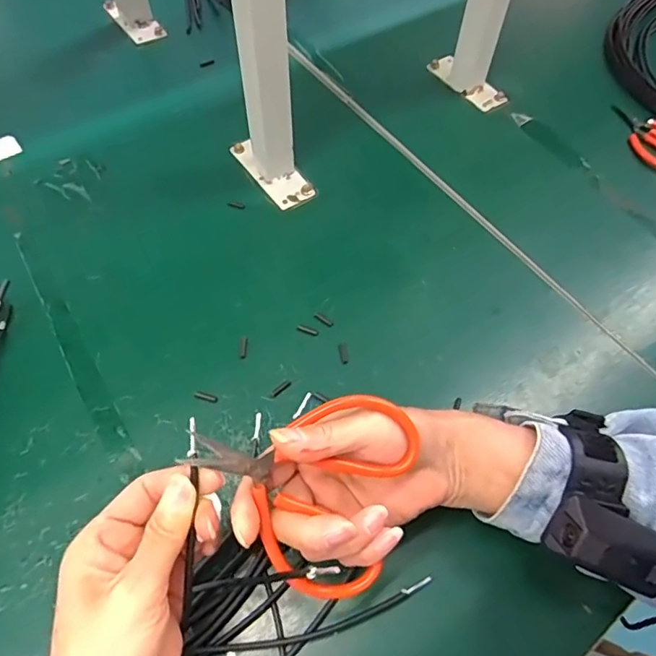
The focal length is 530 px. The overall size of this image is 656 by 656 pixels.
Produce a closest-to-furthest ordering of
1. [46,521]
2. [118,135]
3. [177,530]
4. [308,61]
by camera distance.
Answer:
1. [177,530]
2. [46,521]
3. [118,135]
4. [308,61]

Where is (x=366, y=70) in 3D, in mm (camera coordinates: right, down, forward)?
(49, -329, 653)

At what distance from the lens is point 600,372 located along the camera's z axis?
42.1cm

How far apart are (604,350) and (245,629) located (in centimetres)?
33.3

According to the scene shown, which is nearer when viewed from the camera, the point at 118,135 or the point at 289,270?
the point at 289,270

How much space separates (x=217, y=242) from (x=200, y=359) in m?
0.12

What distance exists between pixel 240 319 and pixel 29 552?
20.6 cm

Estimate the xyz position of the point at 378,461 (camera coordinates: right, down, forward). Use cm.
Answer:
(2.7, 6.8, 27.8)

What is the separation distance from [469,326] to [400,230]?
0.12 metres

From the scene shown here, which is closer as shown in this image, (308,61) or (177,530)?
(177,530)

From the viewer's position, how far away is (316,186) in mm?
517

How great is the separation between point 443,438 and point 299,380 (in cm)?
14.3

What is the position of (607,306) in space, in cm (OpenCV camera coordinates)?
(24.0, -1.9, 44.2)

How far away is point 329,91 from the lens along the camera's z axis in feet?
1.94

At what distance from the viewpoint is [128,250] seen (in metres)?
0.47

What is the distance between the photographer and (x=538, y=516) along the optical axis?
1.008 ft

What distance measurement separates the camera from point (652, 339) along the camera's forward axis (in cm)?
43.4

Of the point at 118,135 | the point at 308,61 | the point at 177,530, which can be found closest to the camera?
the point at 177,530

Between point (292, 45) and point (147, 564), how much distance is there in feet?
1.92

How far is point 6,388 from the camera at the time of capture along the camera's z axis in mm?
406

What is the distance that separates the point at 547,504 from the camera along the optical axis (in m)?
0.30

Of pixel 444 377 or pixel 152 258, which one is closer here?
pixel 444 377

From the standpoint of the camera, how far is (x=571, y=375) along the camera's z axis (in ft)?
1.36
